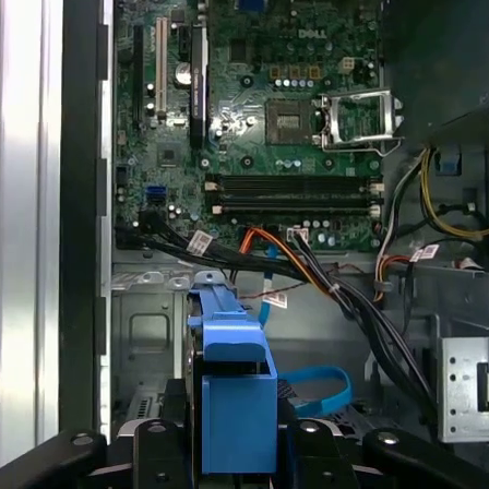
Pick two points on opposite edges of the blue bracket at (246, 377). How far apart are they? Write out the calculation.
Real size: about 2.1 cm
Edges: (202, 382), (277, 375)
Size in the image = sqrt((277 - 202)^2 + (382 - 375)^2) = 75 px
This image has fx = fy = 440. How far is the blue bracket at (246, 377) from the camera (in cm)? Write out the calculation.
Depth = focal length * real size / size in the image = 440 * 2.1 / 75 = 12.3 cm
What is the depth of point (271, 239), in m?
0.353
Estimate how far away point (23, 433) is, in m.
0.400
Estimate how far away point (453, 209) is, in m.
0.408
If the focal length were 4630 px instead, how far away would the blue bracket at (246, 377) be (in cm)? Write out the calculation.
Depth = focal length * real size / size in the image = 4630 * 2.1 / 75 = 129.6 cm
